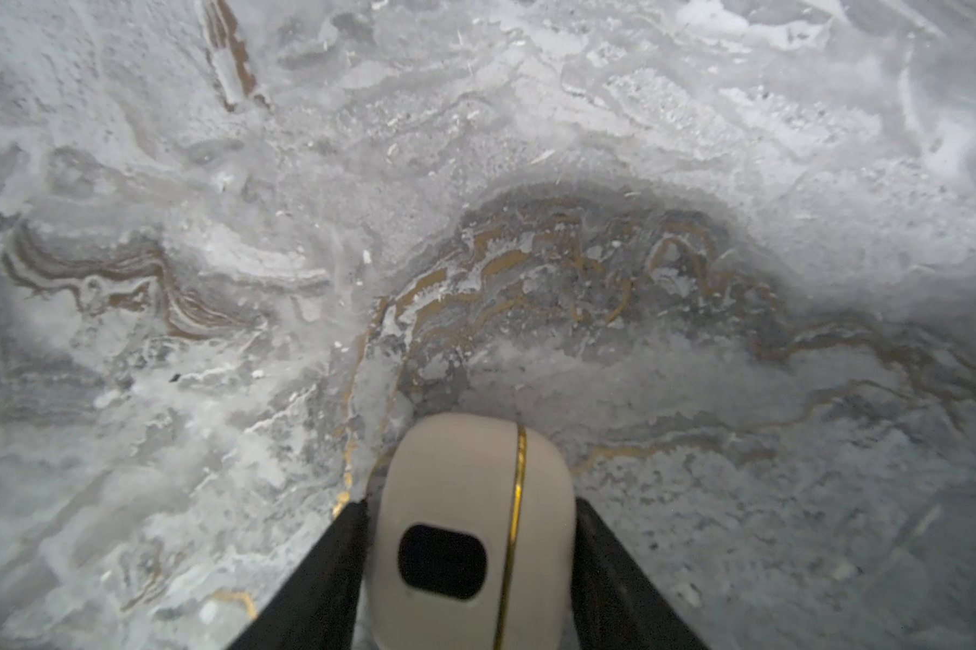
Q: Up or down from the gripper's aim in the wrist cam: how far to the cream charging case seen at (448, 473) in metres? A rough figure will do.
A: Moving 0.02 m up aligns it.
